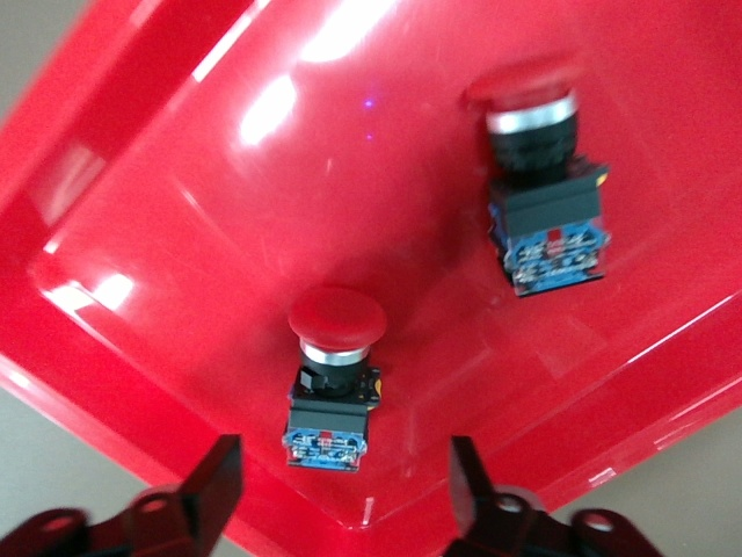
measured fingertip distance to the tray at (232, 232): 3.8 in
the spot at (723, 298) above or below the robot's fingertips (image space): above
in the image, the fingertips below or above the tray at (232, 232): below
